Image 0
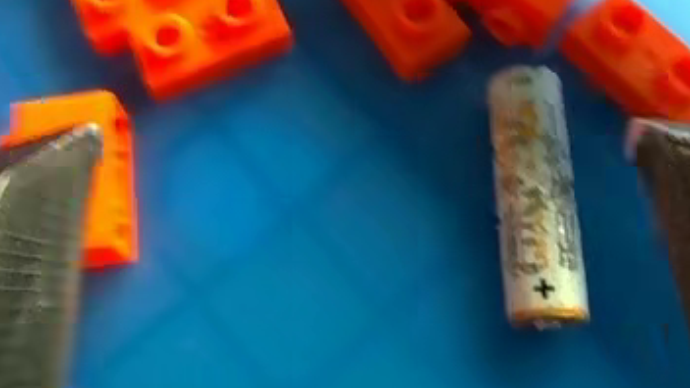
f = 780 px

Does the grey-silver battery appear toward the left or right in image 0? Right.
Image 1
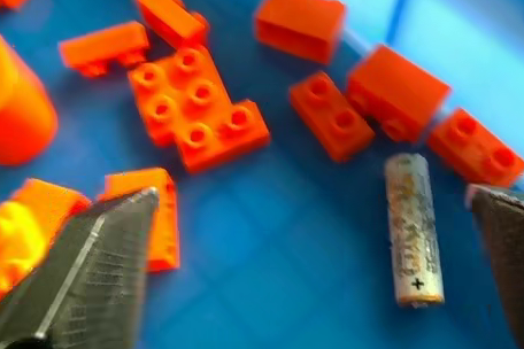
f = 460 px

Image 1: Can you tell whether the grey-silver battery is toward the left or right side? Right.
